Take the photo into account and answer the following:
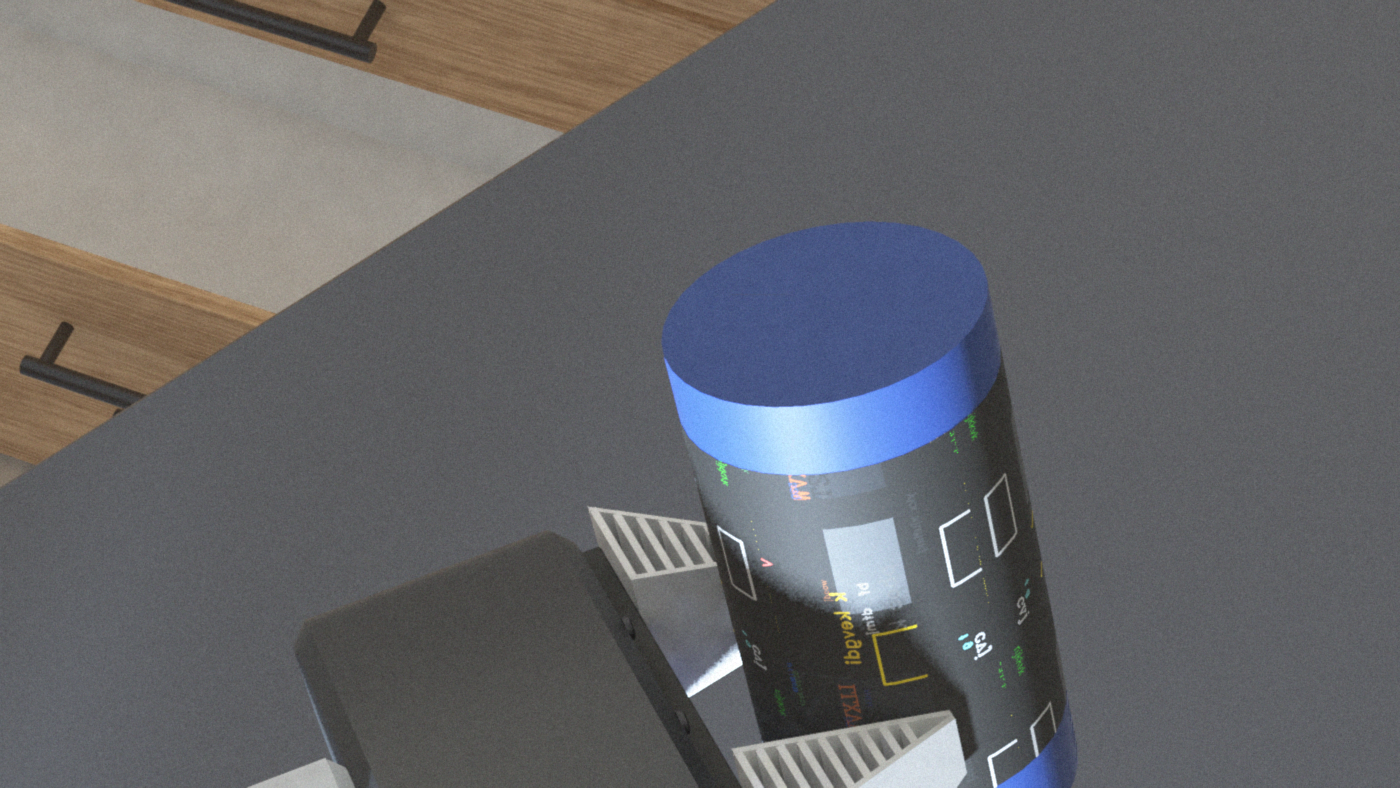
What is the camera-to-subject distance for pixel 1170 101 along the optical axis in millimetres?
1210

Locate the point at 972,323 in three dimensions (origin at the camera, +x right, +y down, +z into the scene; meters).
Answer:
(0.049, -0.013, 0.642)

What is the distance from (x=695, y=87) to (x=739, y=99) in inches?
0.63

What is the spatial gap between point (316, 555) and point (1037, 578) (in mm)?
480

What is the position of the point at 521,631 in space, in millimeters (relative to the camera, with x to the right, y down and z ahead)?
(-35, 46, 694)

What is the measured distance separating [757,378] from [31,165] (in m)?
1.44

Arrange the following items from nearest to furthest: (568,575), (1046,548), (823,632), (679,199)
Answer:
(823,632)
(568,575)
(1046,548)
(679,199)

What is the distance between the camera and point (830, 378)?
2.089 feet

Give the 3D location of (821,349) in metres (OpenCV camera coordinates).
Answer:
(0.022, -0.008, 0.645)

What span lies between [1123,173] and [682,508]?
19.6 cm

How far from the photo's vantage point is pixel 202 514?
113.1 cm

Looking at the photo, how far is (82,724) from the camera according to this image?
109.1 cm

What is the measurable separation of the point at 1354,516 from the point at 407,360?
30.9 centimetres

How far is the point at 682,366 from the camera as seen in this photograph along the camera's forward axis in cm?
65.0

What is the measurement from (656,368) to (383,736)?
0.49m

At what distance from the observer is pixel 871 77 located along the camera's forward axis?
4.000 ft

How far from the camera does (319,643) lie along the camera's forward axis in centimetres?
70.5

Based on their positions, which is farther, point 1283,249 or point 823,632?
point 1283,249

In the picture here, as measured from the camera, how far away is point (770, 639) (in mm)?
670

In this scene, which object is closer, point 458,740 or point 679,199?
point 458,740

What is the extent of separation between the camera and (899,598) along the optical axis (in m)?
0.66

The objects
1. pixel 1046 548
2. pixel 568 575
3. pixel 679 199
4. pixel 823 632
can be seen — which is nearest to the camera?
pixel 823 632
